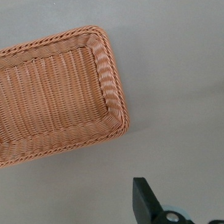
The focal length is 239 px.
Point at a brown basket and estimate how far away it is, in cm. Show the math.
Pixel: (39, 45)
Opposite edges: (24, 43), (55, 152)
Apparent size = √((55 − 24)² + (152 − 43)²) = 113 px
Actual size ≈ 23.9 cm
Depth = focal length × actual size ÷ apparent size = 239 × 23.9 ÷ 113 = 50.5 cm
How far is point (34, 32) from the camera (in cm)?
53.6
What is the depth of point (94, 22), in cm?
53.5
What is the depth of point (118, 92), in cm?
49.8
